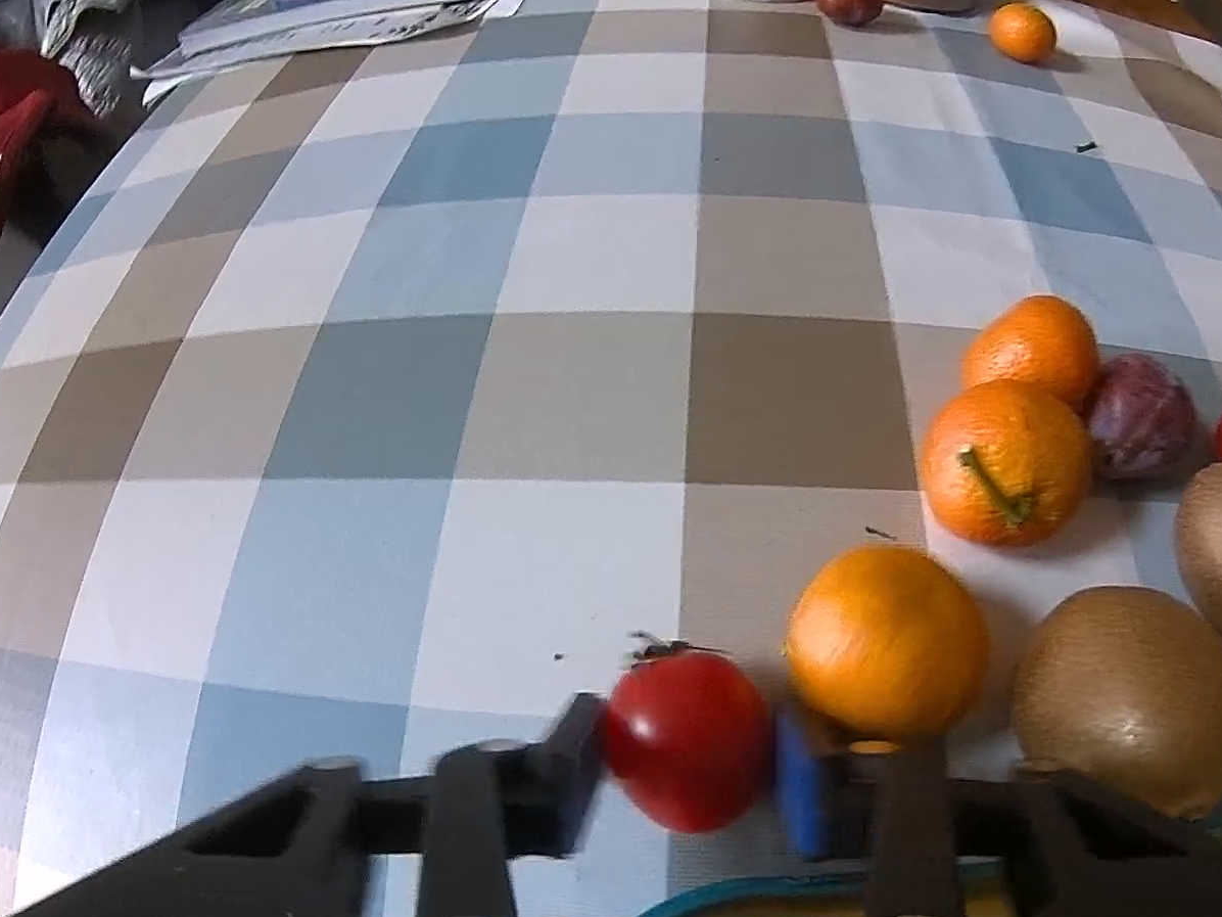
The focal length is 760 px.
the red tomato near (686, 724) how wide
Tell me briefly. -> In reality, the red tomato near (686, 724) is 1.2 inches wide.
Can you tell how far the orange near (884, 641) is from the camera? Tell me briefly. -> The orange near (884, 641) sits 5.6 inches from the camera.
the depth at the red tomato near (686, 724)? Tell me briefly. -> The red tomato near (686, 724) has a depth from the camera of 5.3 inches.
